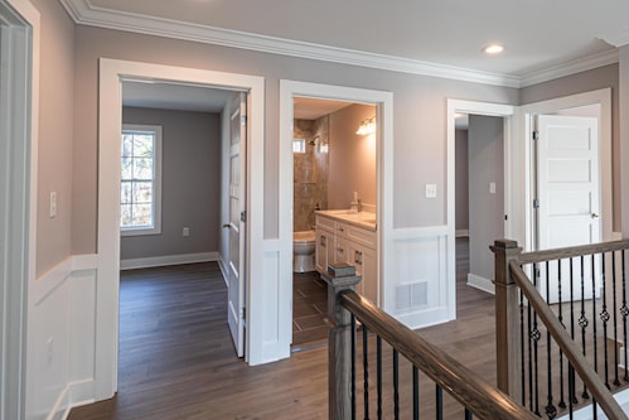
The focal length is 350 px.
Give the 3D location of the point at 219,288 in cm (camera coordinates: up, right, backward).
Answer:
(-101, -122, -441)

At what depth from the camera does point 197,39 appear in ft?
7.93

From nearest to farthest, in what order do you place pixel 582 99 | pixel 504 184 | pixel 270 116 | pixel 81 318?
pixel 81 318 → pixel 270 116 → pixel 582 99 → pixel 504 184

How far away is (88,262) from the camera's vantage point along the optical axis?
6.99 ft

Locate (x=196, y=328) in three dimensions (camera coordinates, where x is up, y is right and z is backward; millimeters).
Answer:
(-1099, -1100, -3153)

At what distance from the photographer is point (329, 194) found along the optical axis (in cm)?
581

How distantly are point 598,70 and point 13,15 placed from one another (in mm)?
4026

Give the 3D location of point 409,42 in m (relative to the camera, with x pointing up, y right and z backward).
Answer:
(1.30, 0.73, -2.74)

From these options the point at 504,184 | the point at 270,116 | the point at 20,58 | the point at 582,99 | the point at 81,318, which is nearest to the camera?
the point at 20,58

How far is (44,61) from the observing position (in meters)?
1.65

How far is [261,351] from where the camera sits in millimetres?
2566

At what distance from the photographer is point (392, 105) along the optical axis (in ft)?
10.2

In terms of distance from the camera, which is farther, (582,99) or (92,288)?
(582,99)

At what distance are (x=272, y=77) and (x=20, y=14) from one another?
1.54 meters

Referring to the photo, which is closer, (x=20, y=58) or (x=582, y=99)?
(x=20, y=58)

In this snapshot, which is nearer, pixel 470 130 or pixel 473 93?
pixel 473 93

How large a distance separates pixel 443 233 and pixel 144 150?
465 centimetres

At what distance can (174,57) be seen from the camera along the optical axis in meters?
2.36

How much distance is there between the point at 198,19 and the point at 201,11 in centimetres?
10

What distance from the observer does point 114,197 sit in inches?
86.8

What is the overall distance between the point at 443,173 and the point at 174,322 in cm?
295

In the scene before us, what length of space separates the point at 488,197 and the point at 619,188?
135 centimetres

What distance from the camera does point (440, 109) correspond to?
3327 millimetres
